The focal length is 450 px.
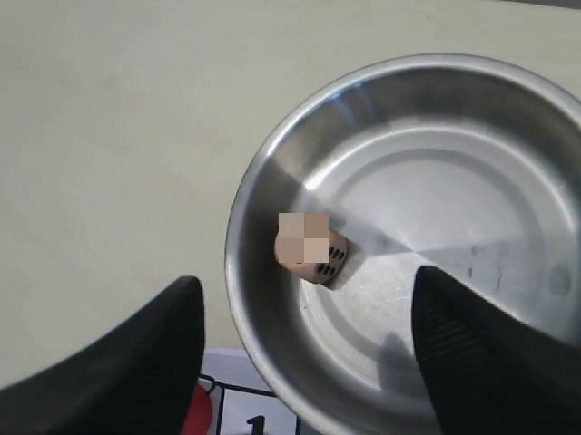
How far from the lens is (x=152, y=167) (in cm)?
33.2

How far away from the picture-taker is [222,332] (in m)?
0.269

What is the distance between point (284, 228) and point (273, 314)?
0.045 m

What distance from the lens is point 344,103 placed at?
0.790 ft

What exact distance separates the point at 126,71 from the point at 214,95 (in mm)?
97

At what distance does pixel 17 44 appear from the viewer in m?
0.448

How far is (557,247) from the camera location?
0.694ft

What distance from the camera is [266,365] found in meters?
0.208

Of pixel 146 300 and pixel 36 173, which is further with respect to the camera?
pixel 36 173

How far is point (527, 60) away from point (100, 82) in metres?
0.322

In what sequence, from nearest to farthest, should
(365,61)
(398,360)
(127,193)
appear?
(398,360), (365,61), (127,193)

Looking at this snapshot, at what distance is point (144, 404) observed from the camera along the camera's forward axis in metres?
0.079

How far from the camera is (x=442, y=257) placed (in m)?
0.233

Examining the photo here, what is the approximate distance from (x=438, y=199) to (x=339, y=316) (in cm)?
8.3

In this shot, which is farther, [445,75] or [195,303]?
[445,75]

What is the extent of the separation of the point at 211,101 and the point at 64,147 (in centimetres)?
14.1

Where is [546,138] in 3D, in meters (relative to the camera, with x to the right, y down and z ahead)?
(0.117, -0.028, 0.206)

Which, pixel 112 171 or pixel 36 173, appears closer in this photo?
pixel 112 171

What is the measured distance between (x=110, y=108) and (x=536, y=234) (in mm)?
319

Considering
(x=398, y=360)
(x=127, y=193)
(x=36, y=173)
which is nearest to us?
(x=398, y=360)

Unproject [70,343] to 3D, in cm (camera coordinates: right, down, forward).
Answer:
(-15.1, 9.9, 31.1)

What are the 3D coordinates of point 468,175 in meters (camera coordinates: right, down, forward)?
(0.095, -0.013, 0.239)

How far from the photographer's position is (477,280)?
0.224 metres
